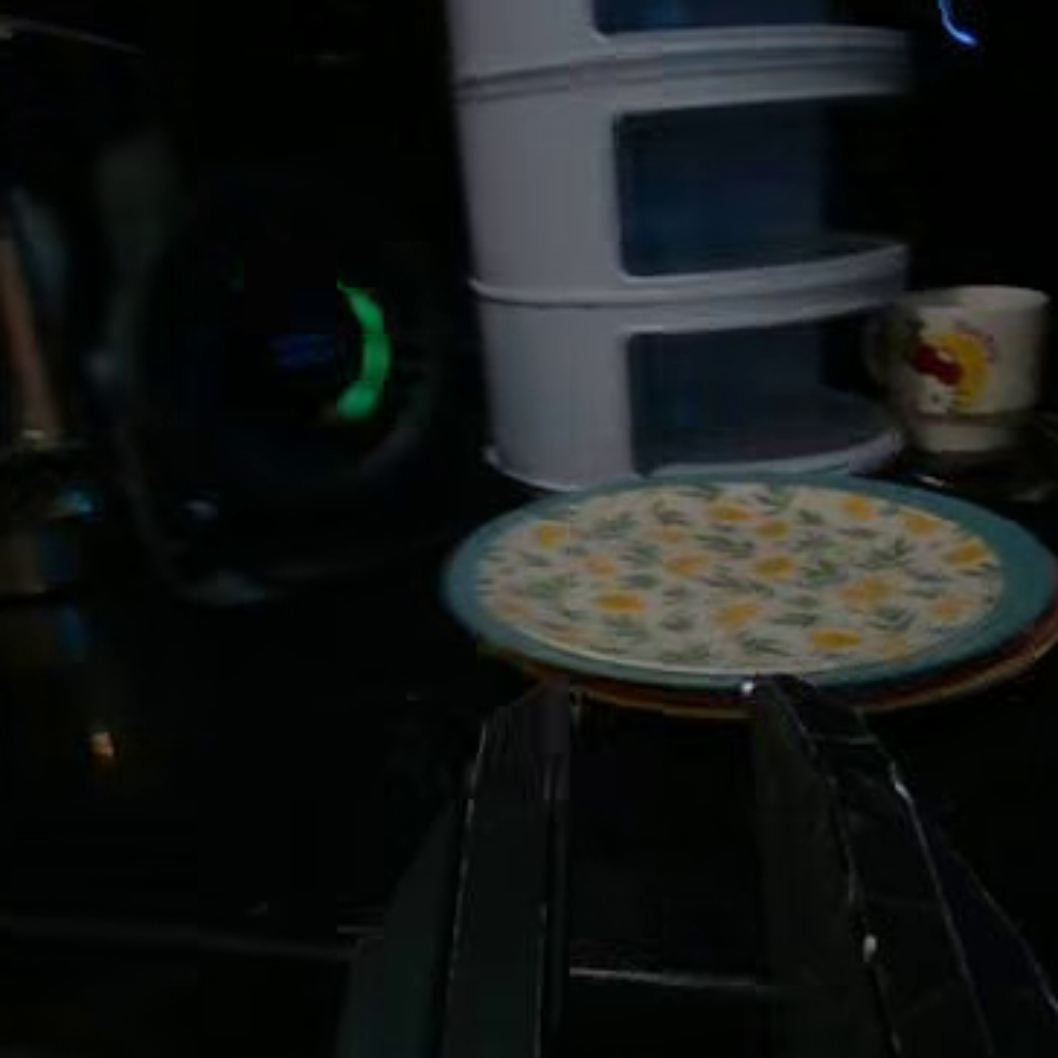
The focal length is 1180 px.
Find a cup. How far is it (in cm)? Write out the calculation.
Pixel: (960, 361)
Edge pixels: (879, 361), (1038, 377)
Apparent size = sqrt((1038 - 879)^2 + (377 - 361)^2) = 160 px
Physical size ≈ 8.5 cm
Distance from the camera = focal length * physical size / apparent size = 1180 * 8.5 / 160 = 62.7 cm
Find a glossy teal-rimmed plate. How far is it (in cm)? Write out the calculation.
Pixel: (707, 582)
Edge pixels: (445, 588), (1056, 576)
Apparent size = sqrt((1056 - 445)^2 + (588 - 576)^2) = 611 px
Physical size ≈ 21.2 cm
Distance from the camera = focal length * physical size / apparent size = 1180 * 21.2 / 611 = 40.9 cm
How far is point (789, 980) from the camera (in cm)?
8.6
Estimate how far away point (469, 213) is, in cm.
61.0
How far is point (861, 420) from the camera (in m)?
0.656
